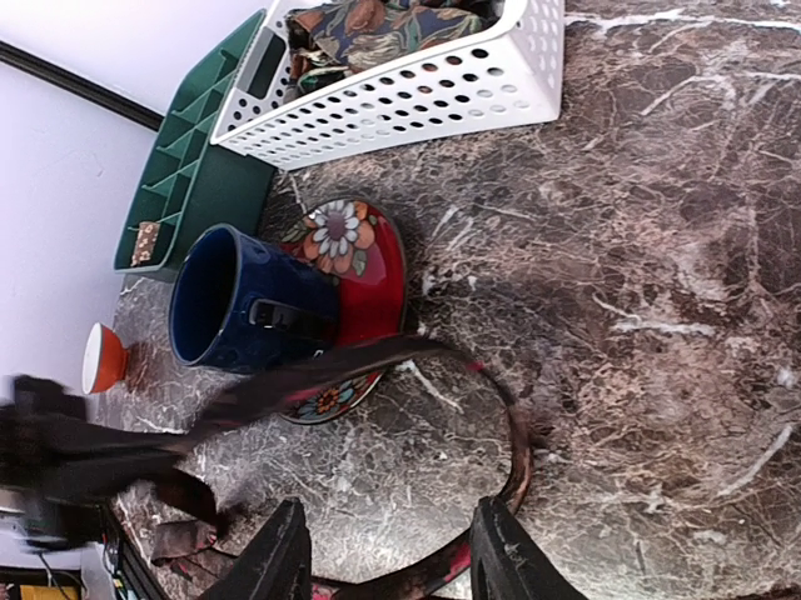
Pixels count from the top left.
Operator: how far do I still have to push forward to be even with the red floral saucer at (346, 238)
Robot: 22.8 cm.
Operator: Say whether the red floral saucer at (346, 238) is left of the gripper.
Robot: Yes.
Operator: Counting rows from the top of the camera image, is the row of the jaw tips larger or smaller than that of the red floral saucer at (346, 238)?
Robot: Larger.
